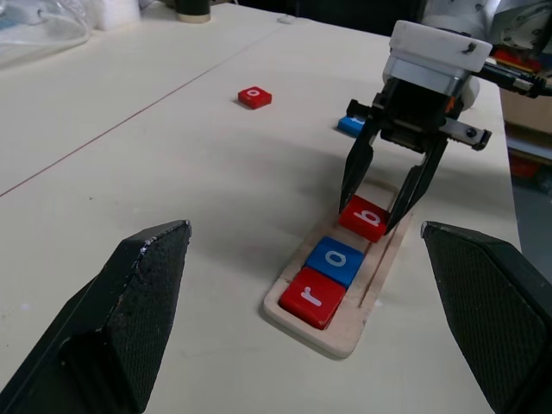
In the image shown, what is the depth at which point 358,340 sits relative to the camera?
193 millimetres

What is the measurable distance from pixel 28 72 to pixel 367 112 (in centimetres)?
42.5

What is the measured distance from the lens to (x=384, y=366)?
18.5 centimetres

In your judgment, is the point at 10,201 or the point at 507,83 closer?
the point at 507,83

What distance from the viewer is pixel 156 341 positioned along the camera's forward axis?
7.6 cm

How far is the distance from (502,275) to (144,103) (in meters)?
0.388

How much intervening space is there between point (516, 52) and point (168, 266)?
27.8cm

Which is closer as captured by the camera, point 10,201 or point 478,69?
point 478,69

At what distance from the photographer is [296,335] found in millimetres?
194

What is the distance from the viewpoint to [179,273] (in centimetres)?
9.5

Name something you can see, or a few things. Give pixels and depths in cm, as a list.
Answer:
- red block (312, 297): 20.4 cm
- blue block (337, 260): 22.7 cm

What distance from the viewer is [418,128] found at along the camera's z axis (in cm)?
22.5

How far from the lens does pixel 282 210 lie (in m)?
0.270

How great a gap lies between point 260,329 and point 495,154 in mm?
331

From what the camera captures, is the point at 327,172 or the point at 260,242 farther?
the point at 327,172

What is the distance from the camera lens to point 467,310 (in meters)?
0.079

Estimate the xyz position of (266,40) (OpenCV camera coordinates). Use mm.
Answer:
(-16, -292, 583)

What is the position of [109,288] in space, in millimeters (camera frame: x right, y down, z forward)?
(-31, 15, 63)
